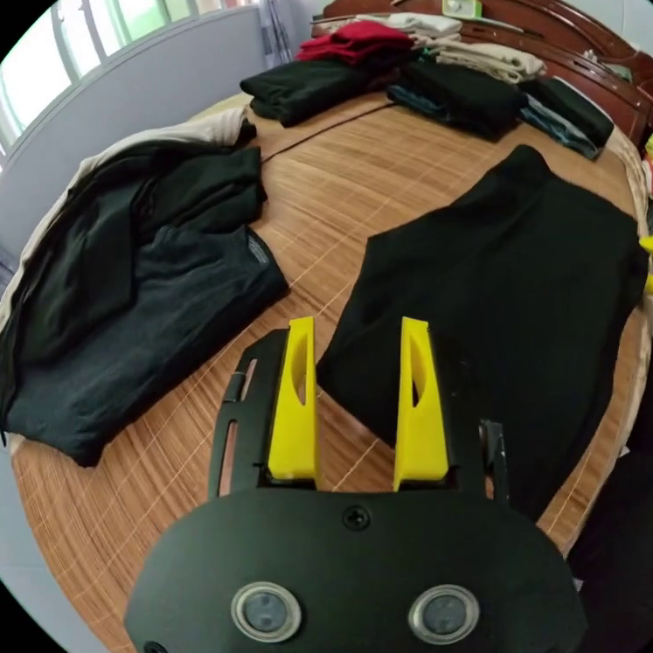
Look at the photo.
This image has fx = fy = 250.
Seen from the camera, the point at column 393, row 144 lies at a depth of 46 cm.
Seen from the camera, the point at column 170, row 489 lies at a depth of 25 cm.
Seen from the camera, the point at column 234, row 332 lies at a depth of 32 cm.
Seen from the camera, the point at column 402, row 307 lies at a depth of 27 cm.
Seen from the camera, the point at column 454, row 288 lies at a depth of 26 cm.
